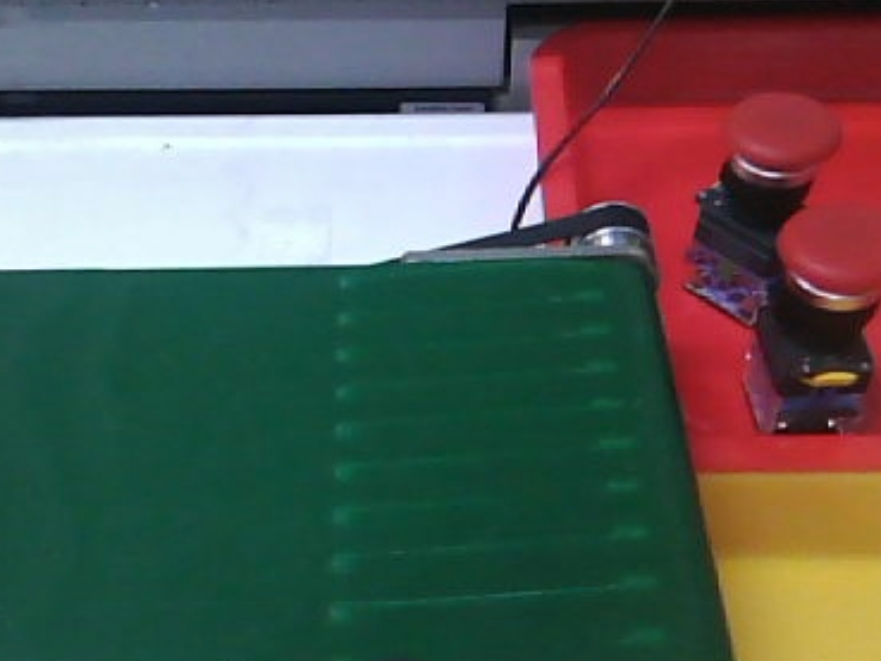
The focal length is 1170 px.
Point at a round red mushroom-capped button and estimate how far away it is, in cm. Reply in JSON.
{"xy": [781, 132], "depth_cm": 39.3}
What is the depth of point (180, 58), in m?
0.539
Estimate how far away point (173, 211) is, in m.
0.504
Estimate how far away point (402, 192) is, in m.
0.507
